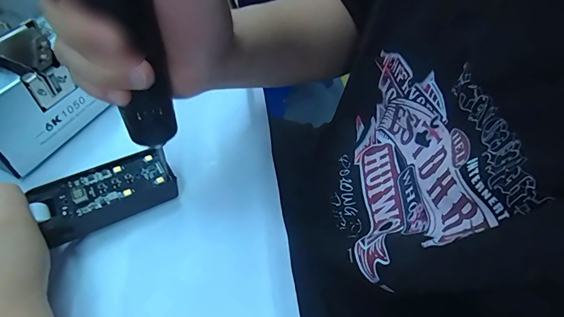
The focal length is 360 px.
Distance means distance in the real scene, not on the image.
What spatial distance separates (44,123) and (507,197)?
0.348 meters

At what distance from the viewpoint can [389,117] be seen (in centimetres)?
31.1

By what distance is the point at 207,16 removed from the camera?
20.7 centimetres

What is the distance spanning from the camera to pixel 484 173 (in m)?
0.203

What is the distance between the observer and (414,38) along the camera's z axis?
25.8 centimetres

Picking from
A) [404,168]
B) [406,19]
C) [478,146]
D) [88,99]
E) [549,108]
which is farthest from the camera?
[88,99]

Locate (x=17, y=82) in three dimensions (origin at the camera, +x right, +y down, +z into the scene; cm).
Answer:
(-20.3, -5.8, 27.3)

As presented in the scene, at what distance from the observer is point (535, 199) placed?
0.176 m

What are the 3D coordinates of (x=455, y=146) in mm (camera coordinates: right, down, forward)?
(116, -8, 239)

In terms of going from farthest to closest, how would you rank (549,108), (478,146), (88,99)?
(88,99), (478,146), (549,108)

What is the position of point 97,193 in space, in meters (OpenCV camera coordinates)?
(-0.141, 0.027, 0.272)

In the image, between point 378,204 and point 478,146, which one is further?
point 378,204

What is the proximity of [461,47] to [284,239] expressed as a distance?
0.189 m

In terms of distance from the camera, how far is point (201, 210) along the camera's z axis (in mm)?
303

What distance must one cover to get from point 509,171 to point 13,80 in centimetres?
34.3

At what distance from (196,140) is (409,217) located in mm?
196

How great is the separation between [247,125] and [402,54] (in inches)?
6.35

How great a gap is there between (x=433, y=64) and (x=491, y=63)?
0.049 metres

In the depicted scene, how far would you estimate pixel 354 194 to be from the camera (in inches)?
13.22

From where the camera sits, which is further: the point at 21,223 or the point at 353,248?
the point at 353,248

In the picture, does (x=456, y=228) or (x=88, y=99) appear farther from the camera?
(x=88, y=99)

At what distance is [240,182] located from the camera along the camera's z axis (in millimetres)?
327

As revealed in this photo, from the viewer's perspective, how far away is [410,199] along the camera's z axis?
10.75 inches
